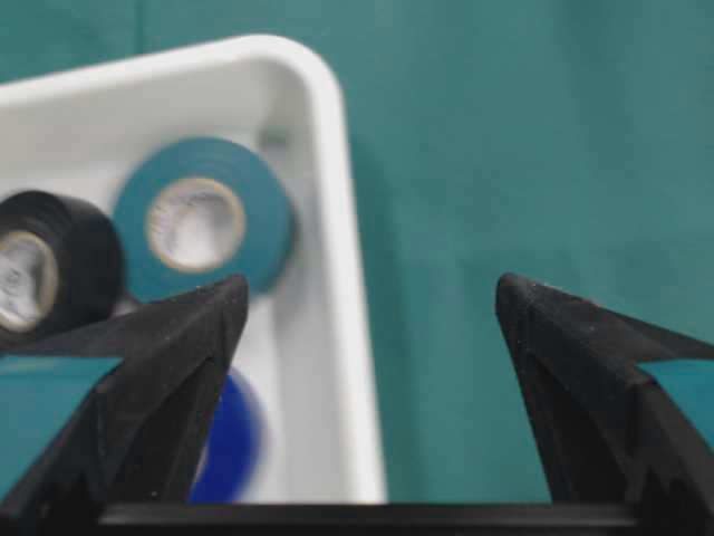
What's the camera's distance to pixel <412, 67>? 29.2 cm.
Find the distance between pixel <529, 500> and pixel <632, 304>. 8.1 cm.
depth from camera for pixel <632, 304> 26.3 cm.
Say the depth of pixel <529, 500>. 25.6 cm.
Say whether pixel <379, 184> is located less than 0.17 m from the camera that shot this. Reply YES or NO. NO.
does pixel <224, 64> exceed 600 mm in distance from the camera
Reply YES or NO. NO.
